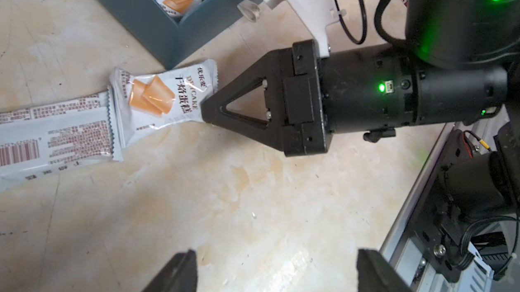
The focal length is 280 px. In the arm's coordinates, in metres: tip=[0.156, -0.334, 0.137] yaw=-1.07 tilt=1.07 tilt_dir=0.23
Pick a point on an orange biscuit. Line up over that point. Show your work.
Orange biscuit: at (159, 94)
Spot straight below the gripper: (193, 275)
Error right in the image ≈ -0.047 m
Error up in the image ≈ 0.119 m
Image right, in the arm's axes = (cos(yaw), sin(yaw)) = (cos(-1.07), sin(-1.07)) = (0.480, -0.877)
Image up, in the arm's axes = (-sin(yaw), cos(yaw)) = (0.877, 0.480)
Move = error right × image right + error up × image up = -0.047 × (0.480, -0.877) + 0.119 × (0.877, 0.480) = (0.082, 0.098) m
Target = tip + move = (0.156, -0.334) + (0.082, 0.098) = (0.238, -0.236) m
Distance to move = √(0.082² + 0.098²) = 0.128 m
Already lined up (within 0.02 m)? 0.128 ≥ 0.02, so no
